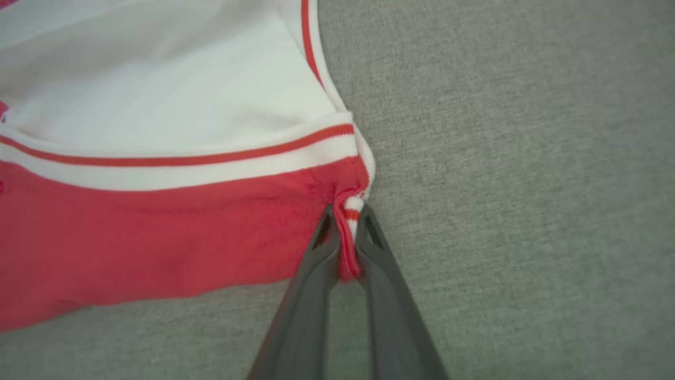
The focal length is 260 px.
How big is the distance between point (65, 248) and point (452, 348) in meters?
0.155

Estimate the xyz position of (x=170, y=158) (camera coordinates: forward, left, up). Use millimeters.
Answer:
(107, 69, 13)

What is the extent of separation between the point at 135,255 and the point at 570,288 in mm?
160

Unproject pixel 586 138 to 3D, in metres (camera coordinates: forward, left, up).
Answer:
(0.097, -0.096, 0.020)

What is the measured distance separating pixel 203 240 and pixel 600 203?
0.487 feet

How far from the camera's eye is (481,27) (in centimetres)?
11.4

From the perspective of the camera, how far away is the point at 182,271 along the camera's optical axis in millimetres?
99

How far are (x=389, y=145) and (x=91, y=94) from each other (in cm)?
14.2

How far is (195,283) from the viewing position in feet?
0.324

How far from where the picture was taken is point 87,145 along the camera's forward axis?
11.2cm

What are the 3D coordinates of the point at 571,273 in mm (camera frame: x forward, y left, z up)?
(87, -81, -29)

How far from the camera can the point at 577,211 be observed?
0.299 ft

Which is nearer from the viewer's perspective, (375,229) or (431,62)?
(375,229)

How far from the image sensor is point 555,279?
8.8 cm

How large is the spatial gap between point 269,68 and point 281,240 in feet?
0.241

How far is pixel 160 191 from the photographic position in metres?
0.103

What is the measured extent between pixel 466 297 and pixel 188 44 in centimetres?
15.7

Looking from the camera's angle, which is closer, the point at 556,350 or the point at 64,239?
the point at 556,350

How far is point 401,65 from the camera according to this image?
11.3 cm

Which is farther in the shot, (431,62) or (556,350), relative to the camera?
(431,62)

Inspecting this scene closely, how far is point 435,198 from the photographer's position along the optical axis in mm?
98
